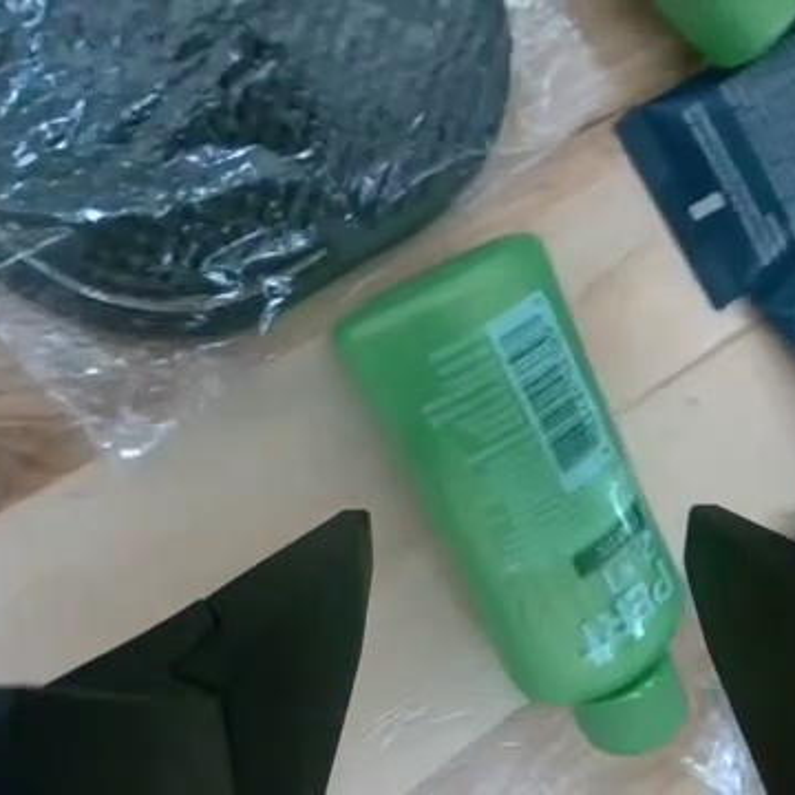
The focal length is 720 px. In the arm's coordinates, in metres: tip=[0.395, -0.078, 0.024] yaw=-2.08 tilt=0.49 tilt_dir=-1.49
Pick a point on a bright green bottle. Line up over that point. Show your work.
Bright green bottle: pixel (524, 497)
Where the gripper would land: (523, 522)
Offset right in the picture ≈ 0.000 m
Offset up in the picture ≈ 0.004 m
Picture right, in the arm's axes = (cos(yaw), sin(yaw)) = (cos(-2.08), sin(-2.08)) = (-0.487, -0.873)
Picture up, in the arm's axes = (-sin(yaw), cos(yaw)) = (0.873, -0.487)
Move = offset right × picture right + offset up × picture up = 0.000 × (-0.487, -0.873) + 0.004 × (0.873, -0.487) = (0.003, -0.002) m
New position = tip + move = (0.395, -0.078) + (0.003, -0.002) = (0.398, -0.080) m
Distance to move = √(0.003² + (-0.002)²) = 0.004 m
Already lined up (within 0.02 m)? 0.004 < 0.02, so yes
